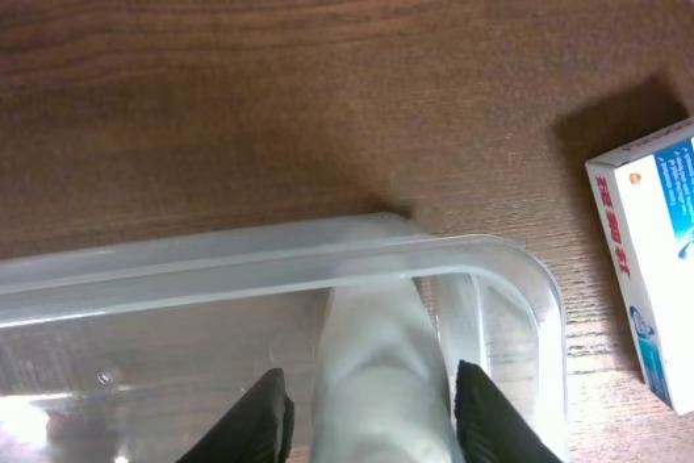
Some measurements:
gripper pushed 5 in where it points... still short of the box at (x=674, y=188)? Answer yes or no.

No.

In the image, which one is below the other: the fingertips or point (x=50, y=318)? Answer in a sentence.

In the image, the fingertips are below point (x=50, y=318).

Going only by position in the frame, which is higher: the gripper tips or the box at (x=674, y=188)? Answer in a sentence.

The box at (x=674, y=188) is higher in the frame.

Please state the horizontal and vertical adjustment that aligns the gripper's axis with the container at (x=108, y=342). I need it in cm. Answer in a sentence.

The alignment correction needed for the container at (x=108, y=342) in the gripper's frame is 11.2 cm left and 5.4 cm down.

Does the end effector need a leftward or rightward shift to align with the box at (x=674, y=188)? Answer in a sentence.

With the gripper as reference, the box at (x=674, y=188) sits to the right.

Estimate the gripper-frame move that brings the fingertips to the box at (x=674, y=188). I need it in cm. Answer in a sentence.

In the tool frame, the offset from the fingertips to the box at (x=674, y=188) is 12.3 cm right, 2.0 cm up and 8.4 cm forward.

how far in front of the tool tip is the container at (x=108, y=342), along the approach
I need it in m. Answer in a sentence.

The gripper's remaining advance to be level with the container at (x=108, y=342) is 0.083 m.

